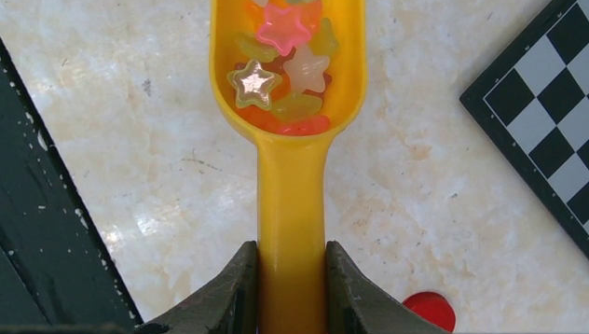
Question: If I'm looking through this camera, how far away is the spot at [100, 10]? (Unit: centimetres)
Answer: 28.9 cm

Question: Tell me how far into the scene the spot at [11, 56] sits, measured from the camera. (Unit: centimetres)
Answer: 28.5 cm

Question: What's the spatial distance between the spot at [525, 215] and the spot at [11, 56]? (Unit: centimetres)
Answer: 45.6 cm

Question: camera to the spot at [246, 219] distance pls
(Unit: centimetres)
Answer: 34.3 cm

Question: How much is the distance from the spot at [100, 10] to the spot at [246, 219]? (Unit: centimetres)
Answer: 18.8 cm

